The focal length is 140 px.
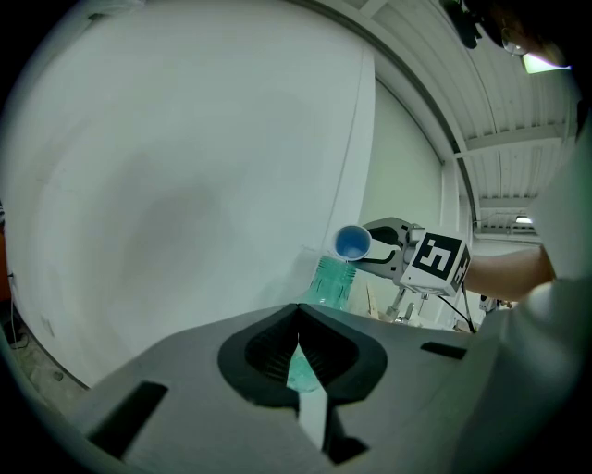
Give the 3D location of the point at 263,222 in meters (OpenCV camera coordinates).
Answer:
(-0.069, -0.027, 0.281)

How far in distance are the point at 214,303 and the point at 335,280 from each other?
0.248 m

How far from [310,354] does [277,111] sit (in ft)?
1.427

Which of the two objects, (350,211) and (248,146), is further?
(350,211)

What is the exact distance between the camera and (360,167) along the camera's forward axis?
37.0 centimetres

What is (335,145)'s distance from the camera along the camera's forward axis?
335 mm

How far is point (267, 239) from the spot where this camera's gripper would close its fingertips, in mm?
195

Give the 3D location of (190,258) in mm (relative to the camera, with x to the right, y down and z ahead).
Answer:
(-207, 45, 231)

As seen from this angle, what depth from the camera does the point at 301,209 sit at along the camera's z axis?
0.309 m

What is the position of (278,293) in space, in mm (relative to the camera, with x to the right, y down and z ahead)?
(-40, 130, 303)

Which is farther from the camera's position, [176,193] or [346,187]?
[346,187]

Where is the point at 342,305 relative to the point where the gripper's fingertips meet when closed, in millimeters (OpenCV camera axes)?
(67, 61, 98)

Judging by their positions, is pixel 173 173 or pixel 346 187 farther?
pixel 346 187

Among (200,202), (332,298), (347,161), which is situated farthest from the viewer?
(347,161)

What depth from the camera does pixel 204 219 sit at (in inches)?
9.40

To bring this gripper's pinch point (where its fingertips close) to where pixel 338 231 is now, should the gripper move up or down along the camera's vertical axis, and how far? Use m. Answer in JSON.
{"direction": "up", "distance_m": 0.061}

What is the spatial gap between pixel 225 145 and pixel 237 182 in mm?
86

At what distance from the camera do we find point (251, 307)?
0.921 feet

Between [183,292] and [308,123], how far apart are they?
486 millimetres

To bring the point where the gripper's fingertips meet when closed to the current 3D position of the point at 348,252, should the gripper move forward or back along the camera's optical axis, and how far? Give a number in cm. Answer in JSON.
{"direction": "forward", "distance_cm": 15.6}

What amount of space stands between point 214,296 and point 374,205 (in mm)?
732

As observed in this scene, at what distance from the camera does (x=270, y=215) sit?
0.286m

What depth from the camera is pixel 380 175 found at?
654mm

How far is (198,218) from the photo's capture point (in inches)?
9.20

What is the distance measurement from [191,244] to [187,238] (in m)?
0.015

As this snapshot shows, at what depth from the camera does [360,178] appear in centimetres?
37.1

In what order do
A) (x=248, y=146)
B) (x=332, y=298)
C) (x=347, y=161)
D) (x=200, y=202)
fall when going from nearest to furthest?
(x=332, y=298) < (x=200, y=202) < (x=248, y=146) < (x=347, y=161)
